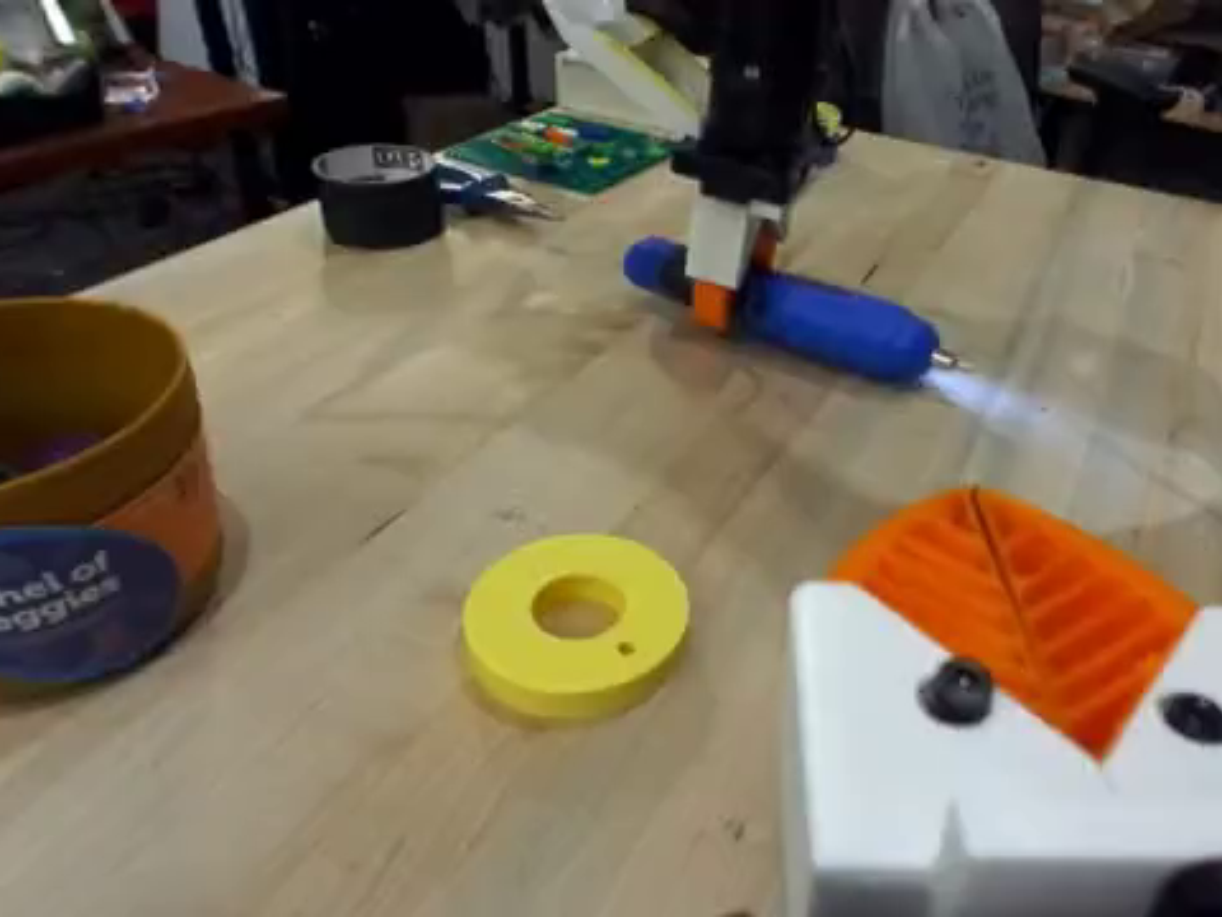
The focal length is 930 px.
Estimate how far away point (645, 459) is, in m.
0.480
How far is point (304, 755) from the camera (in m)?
0.324
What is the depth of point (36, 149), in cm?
105.2
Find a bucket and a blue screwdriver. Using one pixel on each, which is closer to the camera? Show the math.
Bucket: at (80, 497), depth ≈ 29.5 cm
Blue screwdriver: at (854, 332), depth ≈ 54.6 cm
Comparison: 29.5 < 54.6
Closer: bucket
